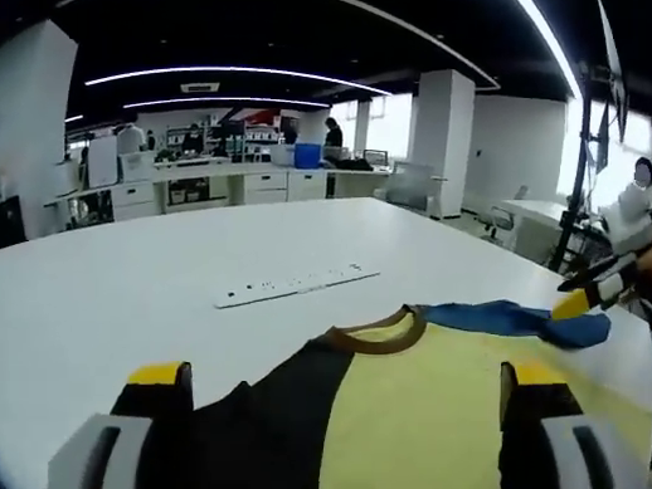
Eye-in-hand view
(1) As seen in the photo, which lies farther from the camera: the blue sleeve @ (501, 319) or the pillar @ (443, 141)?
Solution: The pillar.
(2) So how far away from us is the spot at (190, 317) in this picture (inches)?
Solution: 12.5 in.
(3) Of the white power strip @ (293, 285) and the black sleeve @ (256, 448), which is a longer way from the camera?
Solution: The white power strip.
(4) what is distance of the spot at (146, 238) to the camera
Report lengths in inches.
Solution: 22.8 in.
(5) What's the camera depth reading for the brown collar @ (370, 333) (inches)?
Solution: 11.9 in.
